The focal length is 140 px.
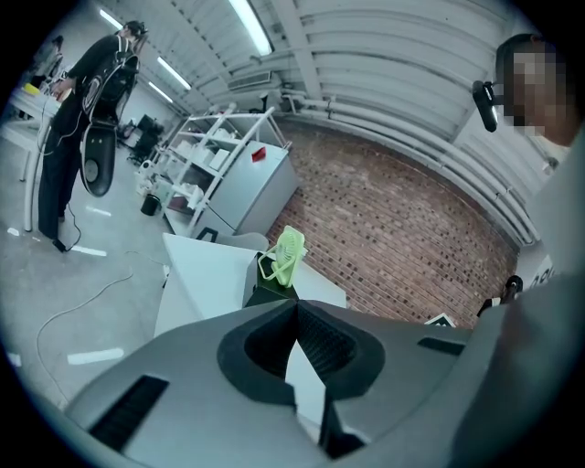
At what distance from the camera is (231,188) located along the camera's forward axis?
48.96 inches

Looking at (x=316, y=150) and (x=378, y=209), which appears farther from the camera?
(x=316, y=150)

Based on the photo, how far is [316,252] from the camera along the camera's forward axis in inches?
59.50

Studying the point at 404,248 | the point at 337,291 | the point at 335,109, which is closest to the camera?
the point at 337,291

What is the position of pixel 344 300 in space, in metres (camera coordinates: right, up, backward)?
(0.358, -0.491, -0.910)

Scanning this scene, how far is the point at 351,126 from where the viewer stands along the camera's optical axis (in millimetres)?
1454

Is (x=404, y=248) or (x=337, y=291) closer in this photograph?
(x=337, y=291)

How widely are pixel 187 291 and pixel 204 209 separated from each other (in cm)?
136.1

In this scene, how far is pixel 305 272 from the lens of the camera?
102.0 centimetres

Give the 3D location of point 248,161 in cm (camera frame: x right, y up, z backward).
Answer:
(-46.2, 71.0, -124.3)

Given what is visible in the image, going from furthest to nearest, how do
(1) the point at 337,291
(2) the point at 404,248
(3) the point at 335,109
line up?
1. (3) the point at 335,109
2. (2) the point at 404,248
3. (1) the point at 337,291

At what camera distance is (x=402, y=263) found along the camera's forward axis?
1213mm

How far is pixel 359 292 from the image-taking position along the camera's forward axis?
129.6 centimetres

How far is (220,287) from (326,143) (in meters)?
2.108

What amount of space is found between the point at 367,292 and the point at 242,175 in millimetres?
1724

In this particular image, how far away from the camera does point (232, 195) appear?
1227mm

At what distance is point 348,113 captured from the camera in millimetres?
1399

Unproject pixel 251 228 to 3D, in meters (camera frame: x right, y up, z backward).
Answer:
(-0.433, 0.047, -1.356)

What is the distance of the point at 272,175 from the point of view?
1166 mm

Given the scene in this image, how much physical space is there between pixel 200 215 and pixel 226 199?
39.0cm

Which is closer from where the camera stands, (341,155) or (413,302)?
(413,302)

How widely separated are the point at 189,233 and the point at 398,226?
89.65 inches

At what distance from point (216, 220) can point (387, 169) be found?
6.639 ft
